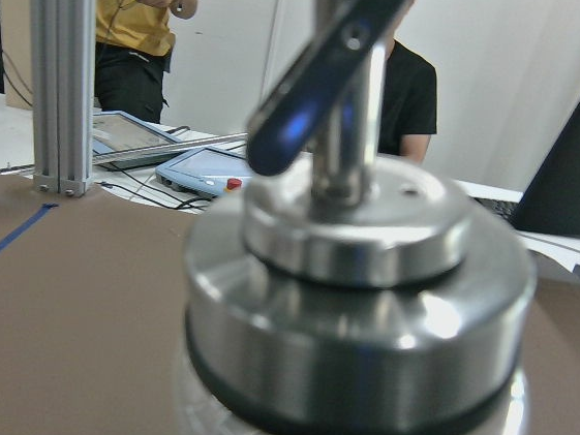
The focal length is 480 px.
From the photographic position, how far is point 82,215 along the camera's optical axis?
57.3cm

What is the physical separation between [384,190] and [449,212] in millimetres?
23

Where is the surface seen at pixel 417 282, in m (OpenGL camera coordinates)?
(0.038, -0.020, -0.146)

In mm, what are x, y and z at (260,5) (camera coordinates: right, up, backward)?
(-140, 988, -2238)

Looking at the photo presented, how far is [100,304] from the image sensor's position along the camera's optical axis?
17.26 inches

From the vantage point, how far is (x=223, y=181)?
93.1cm

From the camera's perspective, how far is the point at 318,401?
134 millimetres

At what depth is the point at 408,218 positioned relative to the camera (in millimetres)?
150

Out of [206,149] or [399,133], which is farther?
[399,133]

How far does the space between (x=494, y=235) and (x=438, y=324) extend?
6.3cm

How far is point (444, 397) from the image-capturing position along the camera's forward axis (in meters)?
0.141

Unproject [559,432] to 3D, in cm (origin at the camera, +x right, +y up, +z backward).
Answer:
(22.6, -18.0, -40.2)

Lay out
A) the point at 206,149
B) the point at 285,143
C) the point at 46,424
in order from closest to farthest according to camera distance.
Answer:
the point at 285,143, the point at 46,424, the point at 206,149

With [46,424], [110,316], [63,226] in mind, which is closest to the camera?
[46,424]

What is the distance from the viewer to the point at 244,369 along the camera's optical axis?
0.139 m

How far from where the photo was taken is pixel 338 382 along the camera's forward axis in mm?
132

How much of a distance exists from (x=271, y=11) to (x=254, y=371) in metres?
2.342

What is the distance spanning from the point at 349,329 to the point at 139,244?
45.1 centimetres

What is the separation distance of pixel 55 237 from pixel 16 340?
0.167 meters

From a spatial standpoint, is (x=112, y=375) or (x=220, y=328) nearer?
(x=220, y=328)

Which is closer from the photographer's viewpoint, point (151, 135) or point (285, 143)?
point (285, 143)

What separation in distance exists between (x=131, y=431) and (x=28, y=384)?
0.088m

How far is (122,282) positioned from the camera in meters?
0.473
